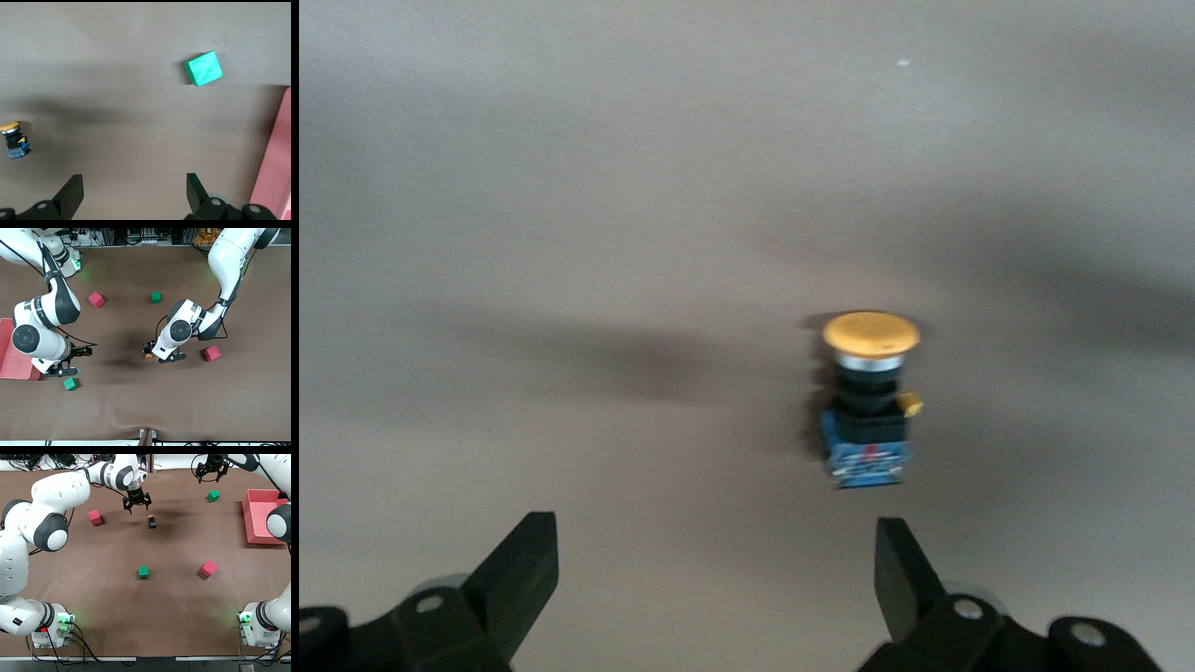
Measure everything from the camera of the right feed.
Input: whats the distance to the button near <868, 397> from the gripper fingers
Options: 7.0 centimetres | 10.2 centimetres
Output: 10.2 centimetres
